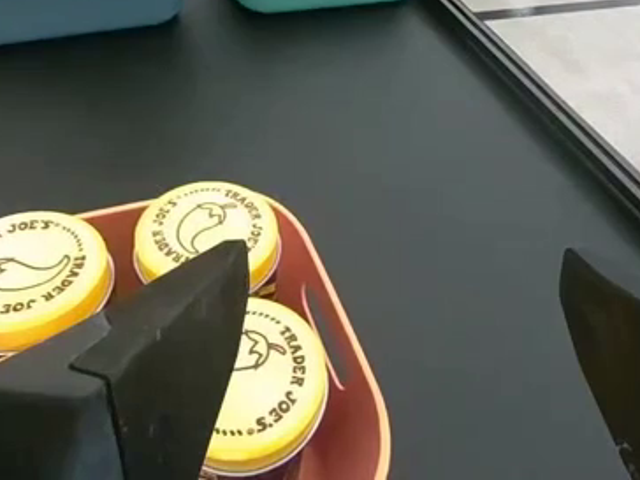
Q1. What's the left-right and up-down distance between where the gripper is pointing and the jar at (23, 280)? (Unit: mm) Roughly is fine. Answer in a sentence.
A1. Lining the jaws up with the jar at (23, 280) requires a translation of 110 mm left and 36 mm down.

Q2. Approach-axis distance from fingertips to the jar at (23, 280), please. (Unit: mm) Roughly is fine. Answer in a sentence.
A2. Along the gripper's pointing direction, the jar at (23, 280) lies ahead of the fingertips by 51 mm.

